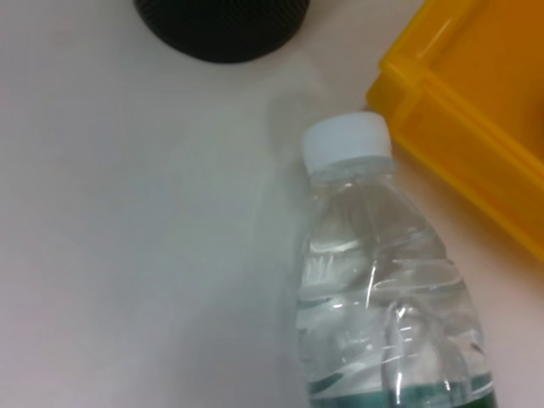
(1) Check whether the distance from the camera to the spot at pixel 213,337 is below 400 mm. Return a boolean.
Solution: True
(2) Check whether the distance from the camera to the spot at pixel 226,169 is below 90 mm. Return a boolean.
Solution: False
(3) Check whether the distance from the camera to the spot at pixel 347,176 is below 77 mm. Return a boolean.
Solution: False
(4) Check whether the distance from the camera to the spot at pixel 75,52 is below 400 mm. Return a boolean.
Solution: True
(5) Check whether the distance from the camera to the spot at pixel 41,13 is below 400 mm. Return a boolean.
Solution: True
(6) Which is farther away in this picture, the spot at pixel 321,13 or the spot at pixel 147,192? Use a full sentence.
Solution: Checking the spot at pixel 321,13 against the spot at pixel 147,192, the farther from the camera turns out to be the spot at pixel 321,13.
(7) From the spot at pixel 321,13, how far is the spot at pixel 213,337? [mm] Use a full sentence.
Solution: As the crow flies, the spot at pixel 321,13 to the spot at pixel 213,337 is 149 mm.
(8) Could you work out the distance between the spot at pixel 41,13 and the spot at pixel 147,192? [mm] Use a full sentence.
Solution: A straight line from the spot at pixel 41,13 to the spot at pixel 147,192 would be 88 mm long.
